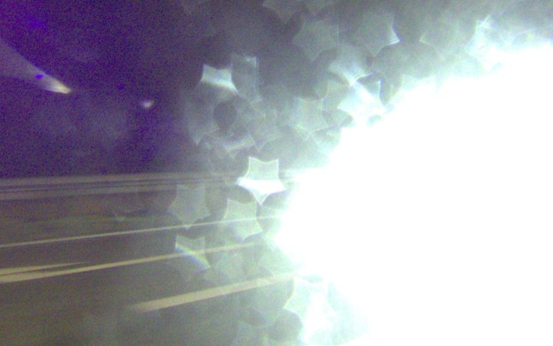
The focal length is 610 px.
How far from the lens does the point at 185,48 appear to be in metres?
16.9

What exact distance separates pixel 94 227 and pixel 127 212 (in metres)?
1.78

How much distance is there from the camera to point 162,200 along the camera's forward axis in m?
11.7

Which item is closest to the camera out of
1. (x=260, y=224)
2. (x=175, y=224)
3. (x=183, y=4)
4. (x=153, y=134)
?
(x=175, y=224)

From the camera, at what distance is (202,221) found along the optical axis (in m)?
10.1

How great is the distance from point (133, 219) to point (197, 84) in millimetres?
9175

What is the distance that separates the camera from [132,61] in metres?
17.6

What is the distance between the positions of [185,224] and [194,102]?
6.70 m

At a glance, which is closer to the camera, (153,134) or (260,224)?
(260,224)

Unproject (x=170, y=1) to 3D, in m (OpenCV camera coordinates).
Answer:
(-3.06, -4.76, 17.11)

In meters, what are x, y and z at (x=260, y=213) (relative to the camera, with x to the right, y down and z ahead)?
(-0.32, 0.72, 11.39)

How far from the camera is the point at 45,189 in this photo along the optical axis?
28.1 feet

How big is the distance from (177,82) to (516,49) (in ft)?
116

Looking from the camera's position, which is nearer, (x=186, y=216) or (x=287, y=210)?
(x=186, y=216)

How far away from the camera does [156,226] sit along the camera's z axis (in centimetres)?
945

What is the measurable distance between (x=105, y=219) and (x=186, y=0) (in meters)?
7.60

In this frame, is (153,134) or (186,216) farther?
(153,134)

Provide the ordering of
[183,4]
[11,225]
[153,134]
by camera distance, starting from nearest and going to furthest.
[11,225] < [183,4] < [153,134]

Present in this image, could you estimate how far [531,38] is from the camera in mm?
45386

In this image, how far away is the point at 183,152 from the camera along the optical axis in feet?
58.6

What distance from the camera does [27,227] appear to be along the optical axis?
820cm

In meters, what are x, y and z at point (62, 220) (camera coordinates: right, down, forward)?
(-3.22, 0.70, 8.86)

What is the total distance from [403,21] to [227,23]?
33.3 feet
